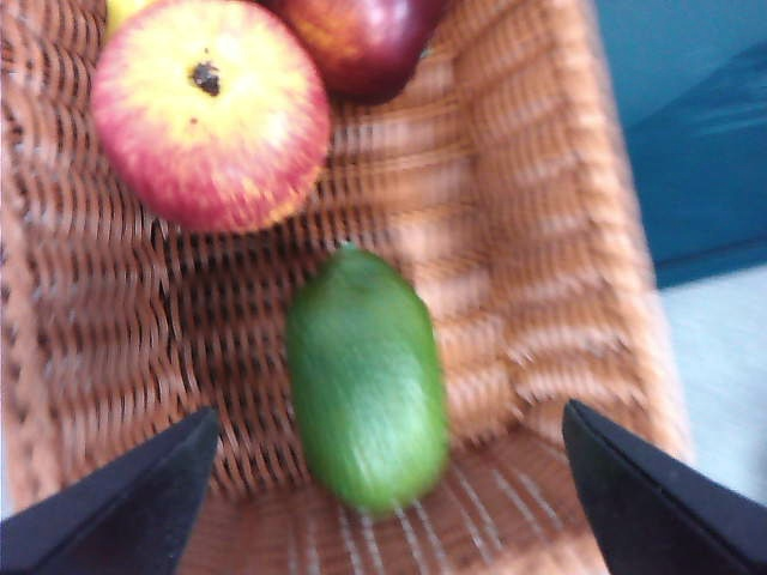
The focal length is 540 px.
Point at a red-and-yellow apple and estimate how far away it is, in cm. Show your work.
Pixel: (210, 114)
Edge pixels: (92, 116), (330, 116)
Size in the image = 330 - 92 = 238 px
True size ≈ 6.8 cm
Depth = focal length · true size / size in the image = 540 · 6.8 / 238 = 15.4 cm
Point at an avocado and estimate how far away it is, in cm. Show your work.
Pixel: (366, 381)
Edge pixels: (291, 391), (440, 366)
Size in the image = √((440 - 291)² + (391 - 366)²) = 151 px
True size ≈ 4.8 cm
Depth = focal length · true size / size in the image = 540 · 4.8 / 151 = 17.2 cm
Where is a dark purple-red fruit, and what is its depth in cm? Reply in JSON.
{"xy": [361, 41], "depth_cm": 17.8}
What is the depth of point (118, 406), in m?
0.18
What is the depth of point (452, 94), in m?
0.24
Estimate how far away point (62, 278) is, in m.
0.17
